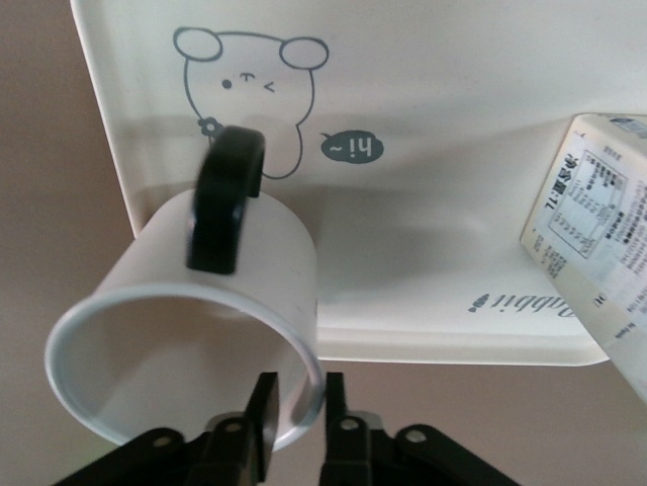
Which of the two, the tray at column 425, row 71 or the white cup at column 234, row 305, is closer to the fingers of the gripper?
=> the white cup
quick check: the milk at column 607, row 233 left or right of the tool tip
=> right
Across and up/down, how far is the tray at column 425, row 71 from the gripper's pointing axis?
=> right: 2.0 in, then up: 5.3 in
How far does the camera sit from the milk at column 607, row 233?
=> around 6.2 in
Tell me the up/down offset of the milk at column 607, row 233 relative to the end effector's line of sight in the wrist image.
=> up: 2.7 in
